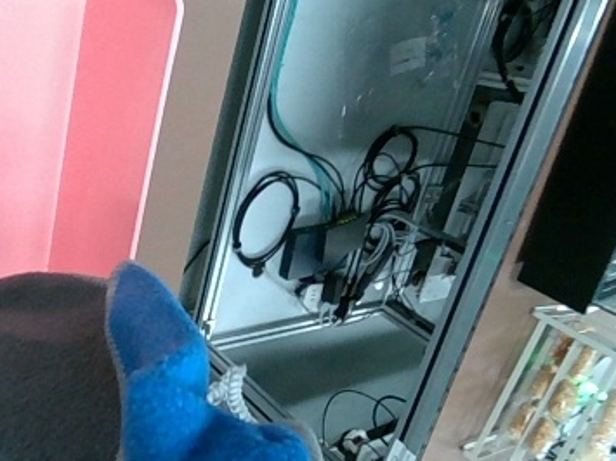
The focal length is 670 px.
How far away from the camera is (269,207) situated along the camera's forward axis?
5.244 ft

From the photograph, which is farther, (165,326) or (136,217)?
(136,217)

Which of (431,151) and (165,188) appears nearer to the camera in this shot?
(165,188)

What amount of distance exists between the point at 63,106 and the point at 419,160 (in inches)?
60.20

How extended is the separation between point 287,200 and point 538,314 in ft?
2.156

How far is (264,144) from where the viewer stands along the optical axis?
149.6cm

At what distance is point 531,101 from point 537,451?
2.273 ft

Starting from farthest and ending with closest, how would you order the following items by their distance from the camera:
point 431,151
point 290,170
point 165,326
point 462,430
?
point 431,151 → point 290,170 → point 462,430 → point 165,326

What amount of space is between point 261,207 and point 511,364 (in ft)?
2.145

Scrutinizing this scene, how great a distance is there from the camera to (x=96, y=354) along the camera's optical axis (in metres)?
0.203

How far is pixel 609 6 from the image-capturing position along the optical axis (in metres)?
0.973

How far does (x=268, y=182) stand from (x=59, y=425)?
4.514 feet

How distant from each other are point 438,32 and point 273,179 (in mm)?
576

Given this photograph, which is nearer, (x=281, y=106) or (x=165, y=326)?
(x=165, y=326)

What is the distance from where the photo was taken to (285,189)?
1.608m

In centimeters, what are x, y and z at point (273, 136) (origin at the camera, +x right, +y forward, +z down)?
(-8.0, 150.6, -21.0)

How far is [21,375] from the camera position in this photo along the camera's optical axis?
196 millimetres

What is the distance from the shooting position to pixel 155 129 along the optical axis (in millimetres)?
396

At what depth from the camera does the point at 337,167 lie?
1695 millimetres

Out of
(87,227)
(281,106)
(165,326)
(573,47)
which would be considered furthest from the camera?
(281,106)

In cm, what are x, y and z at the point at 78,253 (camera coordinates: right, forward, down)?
(-16.5, 47.0, 1.7)

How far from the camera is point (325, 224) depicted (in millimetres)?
1728

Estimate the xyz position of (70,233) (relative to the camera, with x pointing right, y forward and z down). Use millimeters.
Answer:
(-173, 476, 2)
